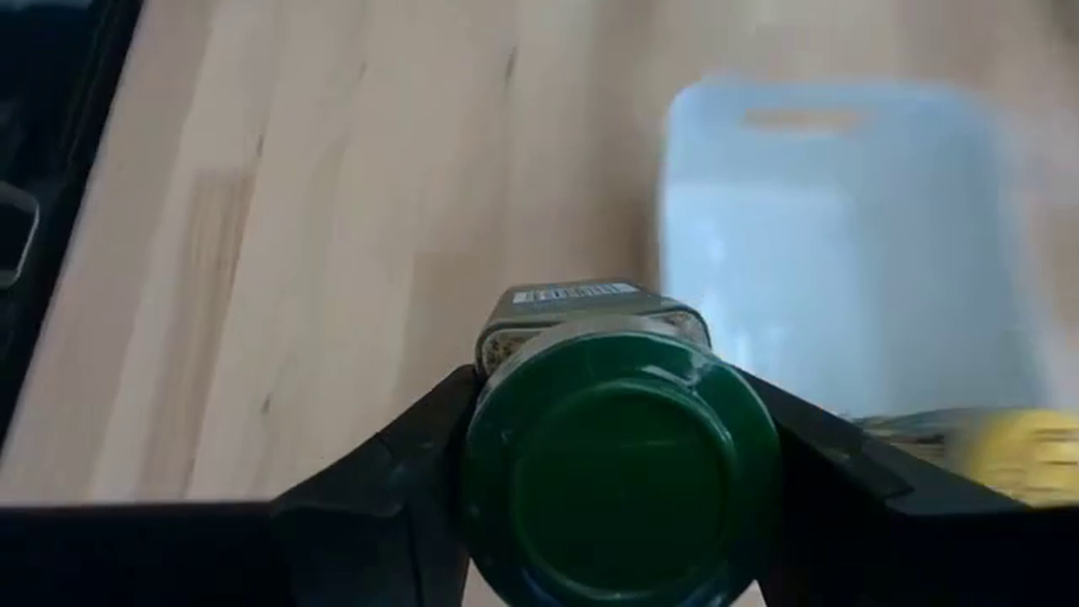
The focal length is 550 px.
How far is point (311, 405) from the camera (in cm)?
27.1
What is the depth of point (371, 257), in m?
0.29
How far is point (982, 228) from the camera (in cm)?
22.7
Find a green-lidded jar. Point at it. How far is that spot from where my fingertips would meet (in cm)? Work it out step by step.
Where the fingertips would meet: pixel (591, 393), depth ≈ 10.9 cm
Green-lidded jar: pixel (619, 474), depth ≈ 7.2 cm
Forward = object depth - fingertip depth = 7.2 - 10.9 = -3.7 cm
Right of the fingertips ≈ 0.0 cm
Down from the fingertips ≈ 0.5 cm
Total distance = sqrt(forward^2 + right^2 + down^2) = sqrt((-3.7)^2 + 0.0^2 + 0.5^2) = 3.7 cm
